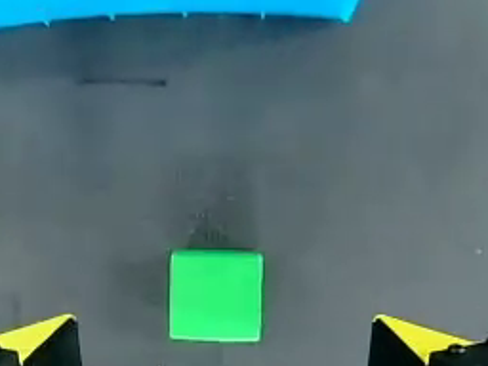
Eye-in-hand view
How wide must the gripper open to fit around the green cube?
2.8 cm.

